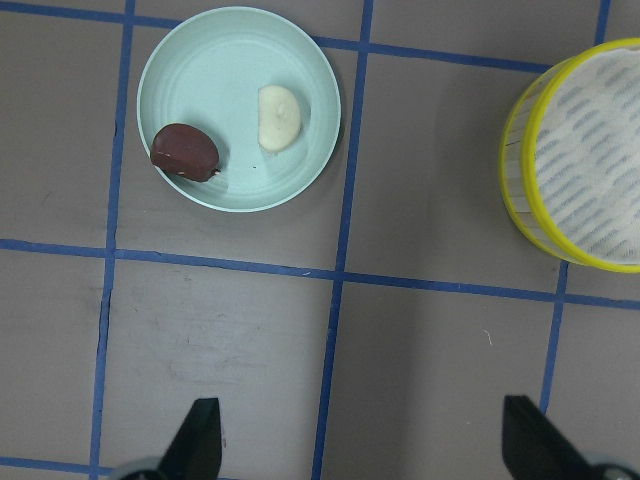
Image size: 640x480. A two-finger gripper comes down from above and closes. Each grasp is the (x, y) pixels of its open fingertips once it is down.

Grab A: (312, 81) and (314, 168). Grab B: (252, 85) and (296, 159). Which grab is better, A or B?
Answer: B

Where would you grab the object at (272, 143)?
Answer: [[250, 123], [311, 124]]

